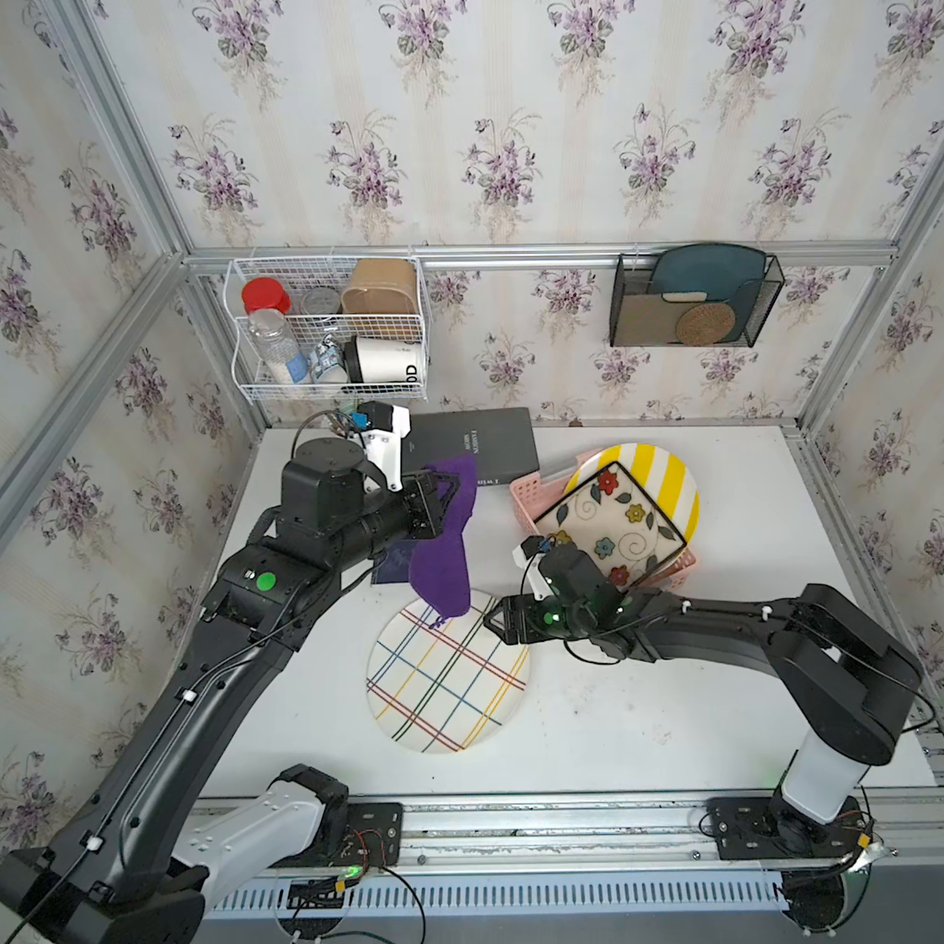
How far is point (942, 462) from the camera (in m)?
0.910
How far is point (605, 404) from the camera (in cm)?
124.1
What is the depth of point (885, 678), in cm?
45.3
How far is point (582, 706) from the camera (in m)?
0.857
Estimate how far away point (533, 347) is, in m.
1.139
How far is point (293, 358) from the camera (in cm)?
92.8
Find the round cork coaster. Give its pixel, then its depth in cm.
(702, 324), 99.2 cm
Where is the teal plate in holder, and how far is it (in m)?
(730, 274), 0.961 m
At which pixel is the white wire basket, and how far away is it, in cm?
(306, 329), 95.4 cm
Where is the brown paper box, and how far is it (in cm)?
(380, 285), 89.0 cm
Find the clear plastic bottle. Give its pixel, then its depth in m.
(275, 348), 0.938 m
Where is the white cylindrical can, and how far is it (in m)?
(368, 359), 0.950 m
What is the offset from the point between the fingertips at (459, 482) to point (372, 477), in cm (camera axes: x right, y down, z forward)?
-5.8, -0.6, -17.4
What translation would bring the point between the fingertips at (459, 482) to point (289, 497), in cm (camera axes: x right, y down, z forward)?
-12.0, 1.0, -20.0
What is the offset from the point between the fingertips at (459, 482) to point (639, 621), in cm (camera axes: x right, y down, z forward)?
20.1, 15.1, -4.3
